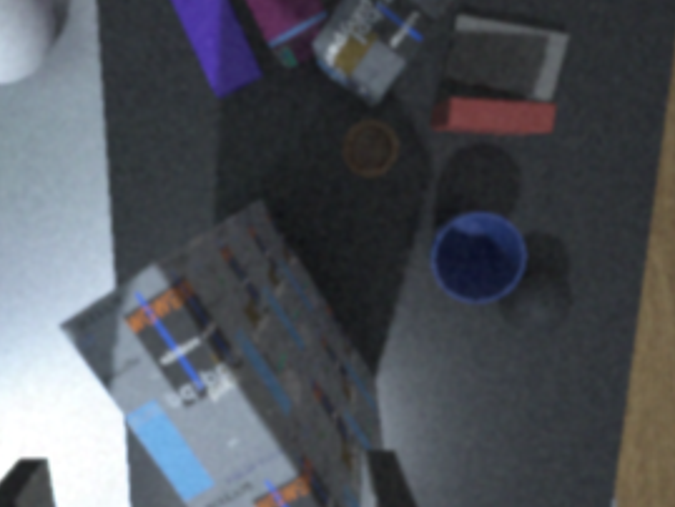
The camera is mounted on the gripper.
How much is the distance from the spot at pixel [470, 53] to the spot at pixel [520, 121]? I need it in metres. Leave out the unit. 0.069
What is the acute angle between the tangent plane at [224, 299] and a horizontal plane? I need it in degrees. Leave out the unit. 90
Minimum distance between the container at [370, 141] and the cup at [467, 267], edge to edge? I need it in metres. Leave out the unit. 0.043
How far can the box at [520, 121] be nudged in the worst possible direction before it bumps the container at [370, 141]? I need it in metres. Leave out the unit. 0.020
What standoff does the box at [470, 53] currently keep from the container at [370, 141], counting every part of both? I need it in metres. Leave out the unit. 0.038
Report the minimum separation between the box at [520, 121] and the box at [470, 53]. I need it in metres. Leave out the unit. 0.009
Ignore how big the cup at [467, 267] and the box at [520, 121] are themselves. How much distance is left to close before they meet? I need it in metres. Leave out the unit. 0.040
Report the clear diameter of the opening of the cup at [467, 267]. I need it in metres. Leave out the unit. 0.044
